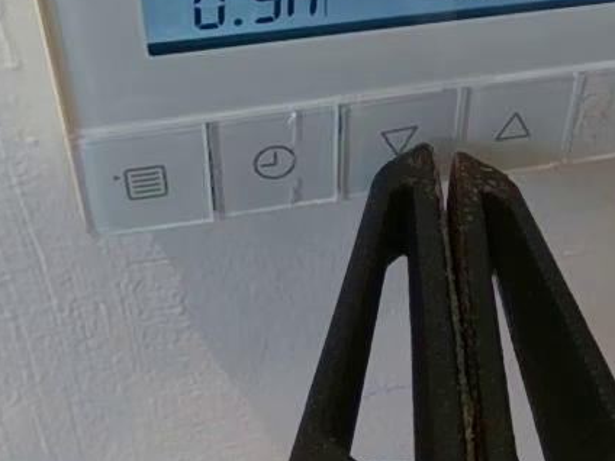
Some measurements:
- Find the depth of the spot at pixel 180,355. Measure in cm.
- 16.5 centimeters
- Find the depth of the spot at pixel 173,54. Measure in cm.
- 10.9 centimeters
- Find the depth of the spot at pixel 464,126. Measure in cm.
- 12.4 centimeters
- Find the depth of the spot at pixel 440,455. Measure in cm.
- 8.3 centimeters
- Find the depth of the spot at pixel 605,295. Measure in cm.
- 18.0 centimeters
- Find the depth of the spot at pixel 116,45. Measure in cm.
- 10.7 centimeters
